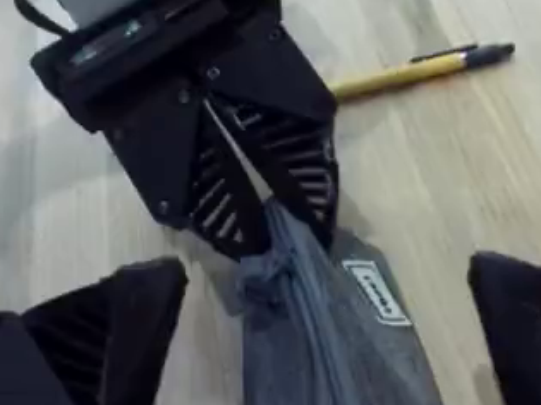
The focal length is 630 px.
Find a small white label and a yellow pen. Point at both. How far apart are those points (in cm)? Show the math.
Small white label: pixel (363, 270), depth ≈ 27.9 cm
Yellow pen: pixel (474, 55), depth ≈ 38.7 cm
Offset in the image plane ≈ 14.6 cm
Depth offset = 38.7 − 27.9 = 10.8 cm
Total distance = √(offset in the image plane² + depth offset²) = √(14.6² + 10.8²) = 18.2 cm
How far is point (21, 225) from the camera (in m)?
0.373
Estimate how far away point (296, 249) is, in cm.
23.8
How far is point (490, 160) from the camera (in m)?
0.359
